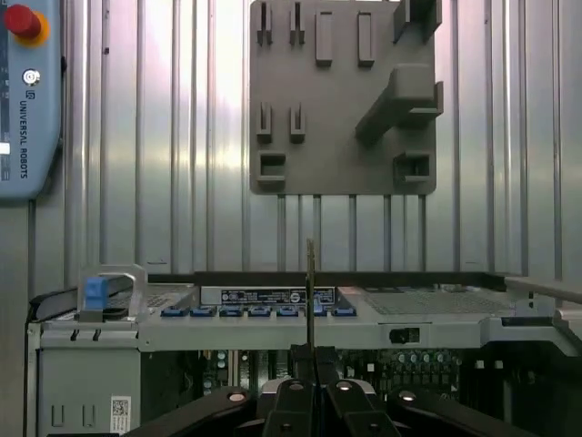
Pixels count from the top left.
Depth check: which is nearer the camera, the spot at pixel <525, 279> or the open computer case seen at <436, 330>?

The open computer case seen at <436, 330> sits closer.

